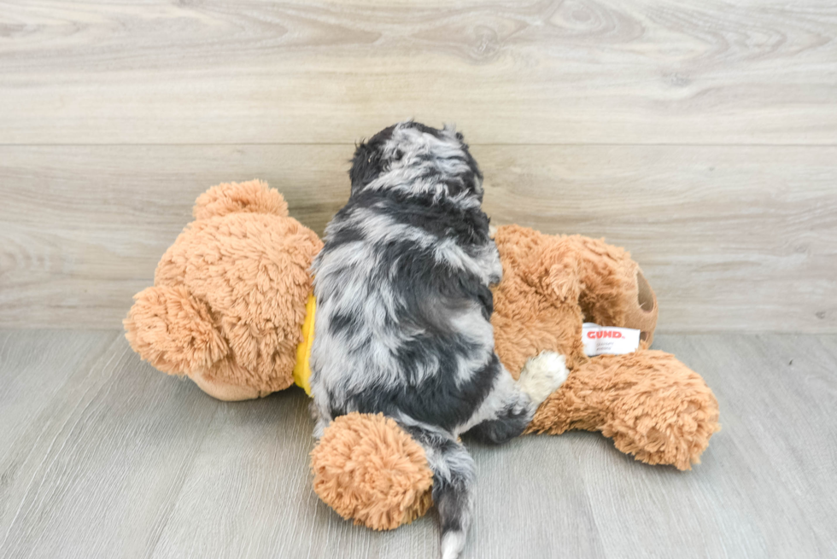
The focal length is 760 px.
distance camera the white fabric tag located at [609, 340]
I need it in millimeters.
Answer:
Around 582 mm.
